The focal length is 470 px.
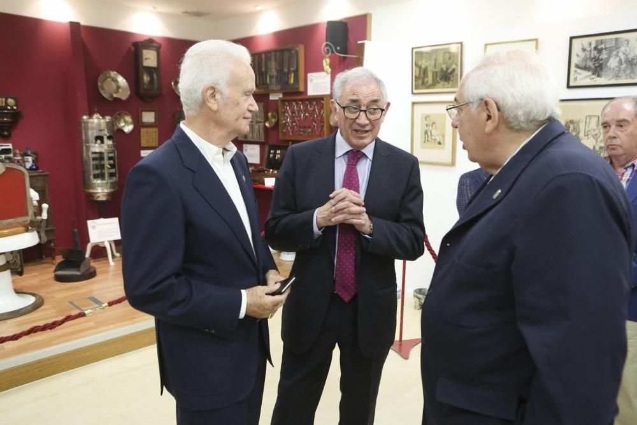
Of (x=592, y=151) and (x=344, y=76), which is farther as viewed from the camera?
(x=344, y=76)

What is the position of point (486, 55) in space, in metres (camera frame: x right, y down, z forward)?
(0.47, -0.44, 1.31)

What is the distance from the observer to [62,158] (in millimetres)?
6449

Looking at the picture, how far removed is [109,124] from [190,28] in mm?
2237

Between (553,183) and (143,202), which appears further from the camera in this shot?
(143,202)

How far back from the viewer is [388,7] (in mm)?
5082

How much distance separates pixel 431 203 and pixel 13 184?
4073 mm

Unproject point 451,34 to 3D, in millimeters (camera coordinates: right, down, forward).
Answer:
(1259, -1683, 4453)

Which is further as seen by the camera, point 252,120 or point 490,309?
point 252,120

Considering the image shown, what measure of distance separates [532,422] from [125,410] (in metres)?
2.77

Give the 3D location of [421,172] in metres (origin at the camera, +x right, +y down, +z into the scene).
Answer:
(1.05, -0.41, 4.82)

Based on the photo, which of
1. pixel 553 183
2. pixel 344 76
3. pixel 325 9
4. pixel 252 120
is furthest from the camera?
pixel 252 120

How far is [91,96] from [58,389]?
4.47 meters

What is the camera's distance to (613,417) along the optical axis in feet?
3.72

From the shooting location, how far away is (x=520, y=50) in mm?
1289

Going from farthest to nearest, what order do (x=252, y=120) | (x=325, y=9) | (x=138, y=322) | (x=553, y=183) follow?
(x=252, y=120) → (x=325, y=9) → (x=138, y=322) → (x=553, y=183)

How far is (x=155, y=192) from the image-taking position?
1.38 m

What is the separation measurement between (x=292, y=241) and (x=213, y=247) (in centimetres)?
57

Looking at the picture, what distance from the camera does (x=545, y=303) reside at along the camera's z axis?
3.43ft

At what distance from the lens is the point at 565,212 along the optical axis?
1021 millimetres

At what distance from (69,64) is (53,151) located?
3.93 ft

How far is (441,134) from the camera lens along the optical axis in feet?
15.1

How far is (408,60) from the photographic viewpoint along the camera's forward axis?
4742 millimetres
